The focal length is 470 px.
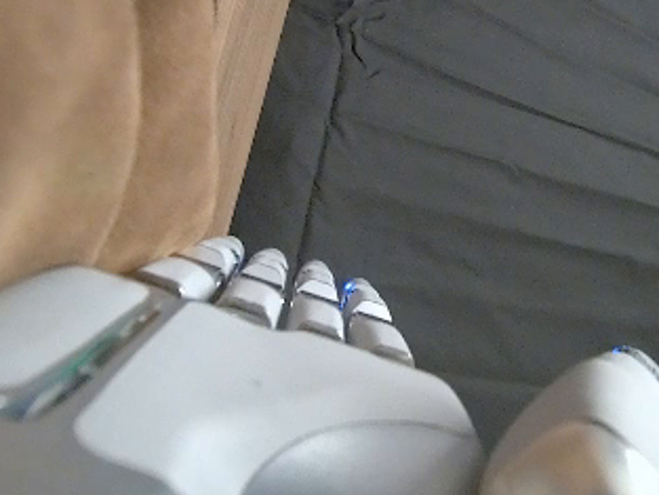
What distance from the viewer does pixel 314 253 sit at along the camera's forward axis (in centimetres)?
63.0

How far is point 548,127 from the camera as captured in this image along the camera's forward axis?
2.187ft

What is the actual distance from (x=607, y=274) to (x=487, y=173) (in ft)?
0.83

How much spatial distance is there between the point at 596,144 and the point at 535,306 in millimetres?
258

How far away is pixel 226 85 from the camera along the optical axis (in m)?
0.39

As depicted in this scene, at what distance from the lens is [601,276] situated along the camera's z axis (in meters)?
0.69

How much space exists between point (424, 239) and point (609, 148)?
338 millimetres

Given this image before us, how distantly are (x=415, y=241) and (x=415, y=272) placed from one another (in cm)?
4.1

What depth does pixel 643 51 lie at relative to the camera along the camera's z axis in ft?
2.22

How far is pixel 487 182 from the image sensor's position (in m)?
0.66

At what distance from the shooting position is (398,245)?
0.65 metres

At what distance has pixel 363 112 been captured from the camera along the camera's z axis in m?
0.63

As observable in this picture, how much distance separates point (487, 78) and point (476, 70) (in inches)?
0.79

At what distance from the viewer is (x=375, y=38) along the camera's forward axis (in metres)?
0.63

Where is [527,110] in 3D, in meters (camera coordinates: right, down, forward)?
(0.305, -0.194, 0.664)

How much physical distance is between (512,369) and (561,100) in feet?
1.29

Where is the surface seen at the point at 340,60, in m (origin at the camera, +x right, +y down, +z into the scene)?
(0.018, -0.235, 0.623)

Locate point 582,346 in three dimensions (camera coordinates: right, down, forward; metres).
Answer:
(0.402, 0.145, 0.692)
